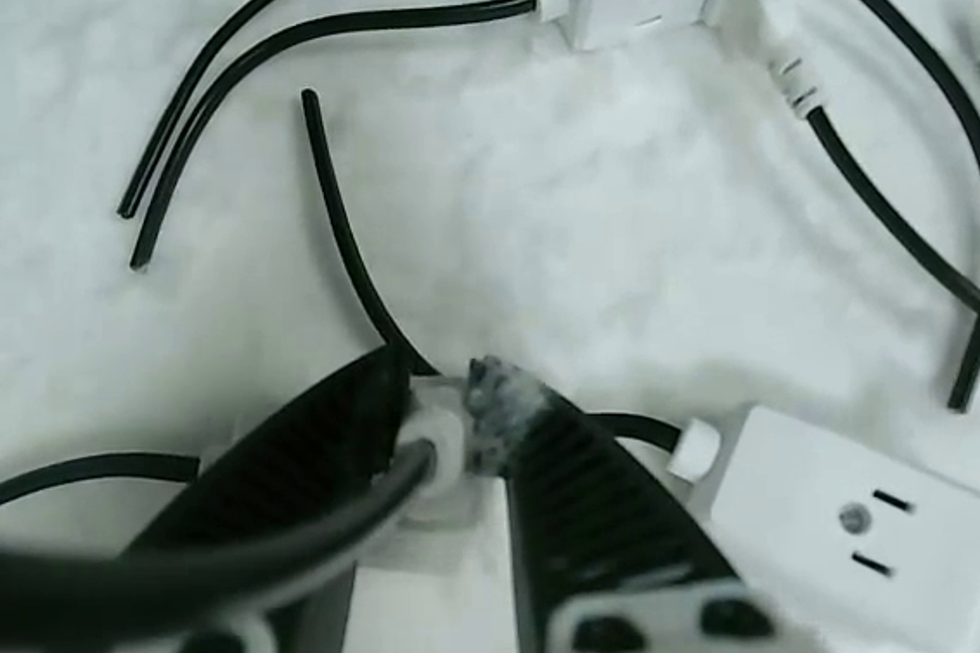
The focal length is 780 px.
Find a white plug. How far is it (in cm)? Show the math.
Pixel: (875, 543)
Endpoints: (812, 608), (876, 452)
Size in the image = √((876 - 812)² + (608 - 452)²) = 169 px
Real size ≈ 3.0 cm
Depth = focal length × real size / size in the image = 780 × 3.0 / 169 = 13.8 cm
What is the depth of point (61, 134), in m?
0.189
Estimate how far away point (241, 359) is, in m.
0.170
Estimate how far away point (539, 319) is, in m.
0.171
